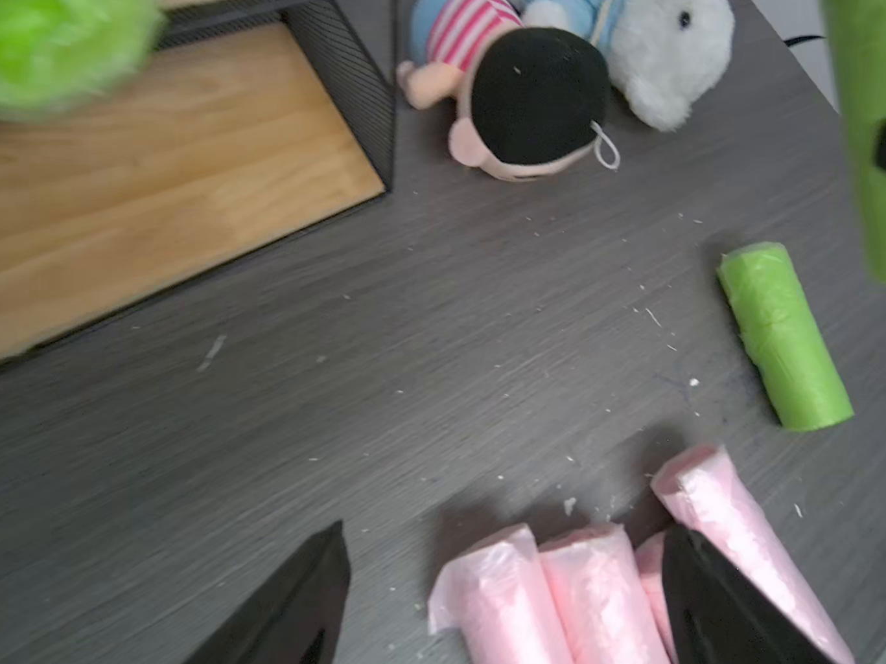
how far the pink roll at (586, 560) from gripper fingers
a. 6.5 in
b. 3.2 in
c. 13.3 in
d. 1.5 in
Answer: a
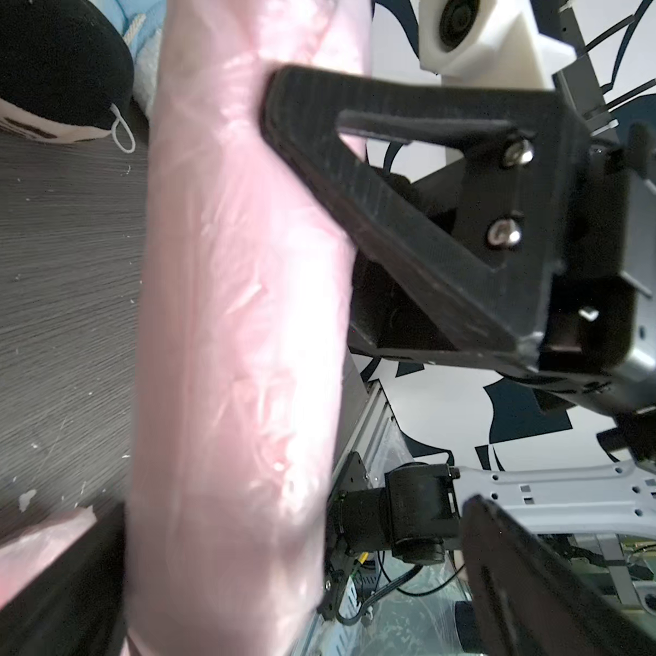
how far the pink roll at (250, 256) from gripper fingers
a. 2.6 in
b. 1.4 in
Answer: a
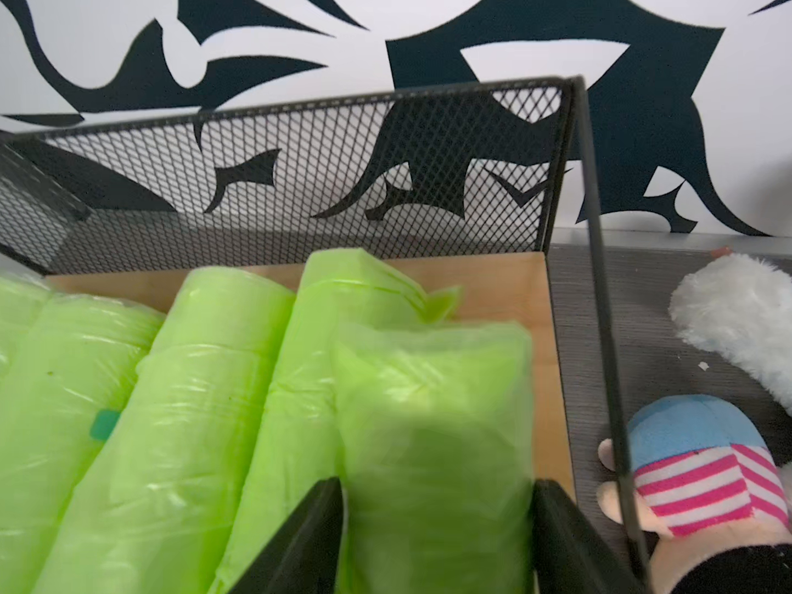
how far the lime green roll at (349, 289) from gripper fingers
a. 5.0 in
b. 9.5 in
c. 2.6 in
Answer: c
